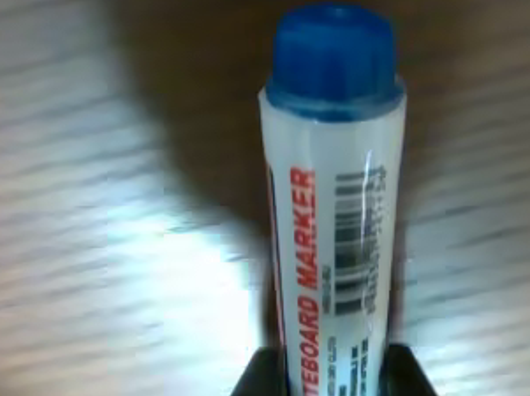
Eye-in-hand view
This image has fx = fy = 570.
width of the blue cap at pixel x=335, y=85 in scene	1.2 cm
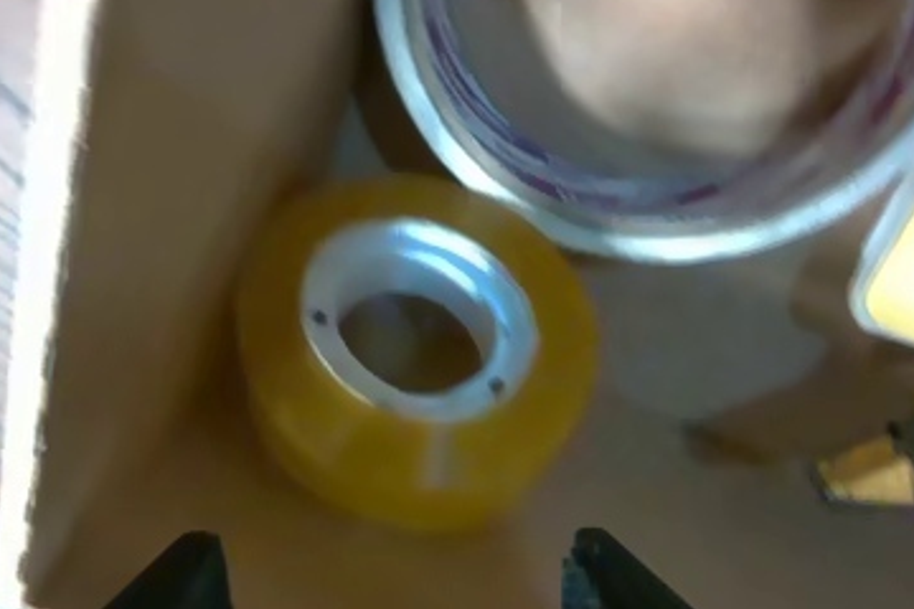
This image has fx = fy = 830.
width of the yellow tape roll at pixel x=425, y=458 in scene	5.4 cm
